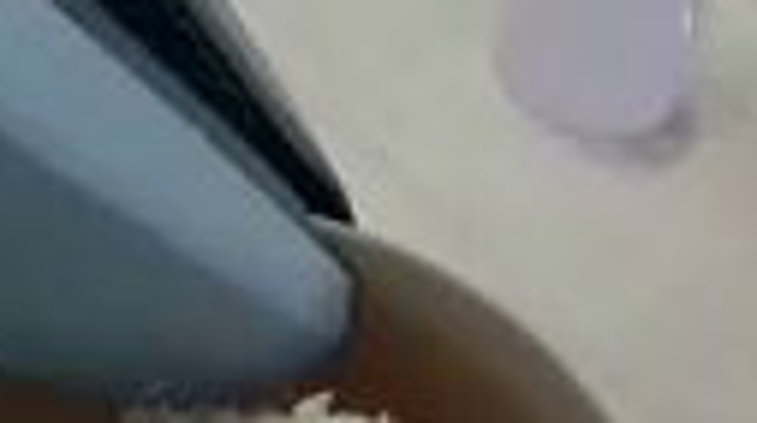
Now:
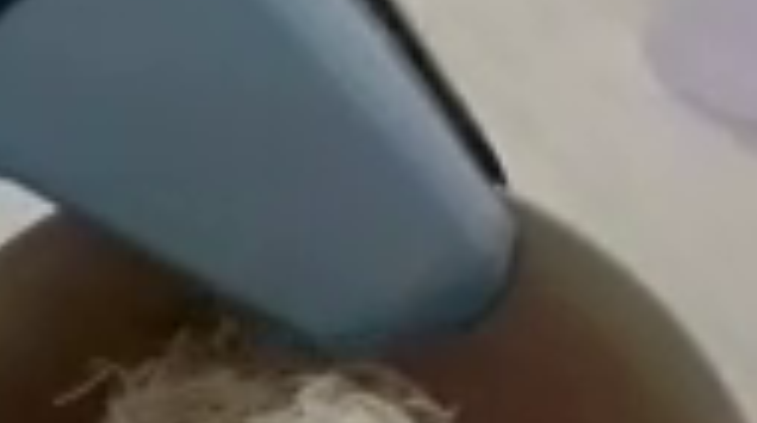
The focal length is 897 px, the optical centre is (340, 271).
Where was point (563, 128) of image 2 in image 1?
[416, 155]
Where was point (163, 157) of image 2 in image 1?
moved
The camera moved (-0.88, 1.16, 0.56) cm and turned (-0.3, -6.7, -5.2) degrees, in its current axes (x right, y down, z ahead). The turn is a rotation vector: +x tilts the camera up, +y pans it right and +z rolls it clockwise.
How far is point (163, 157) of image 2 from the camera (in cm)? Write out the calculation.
In image 1: it moved, so can't triangulate
Depth by eye ≈ 7.5 cm
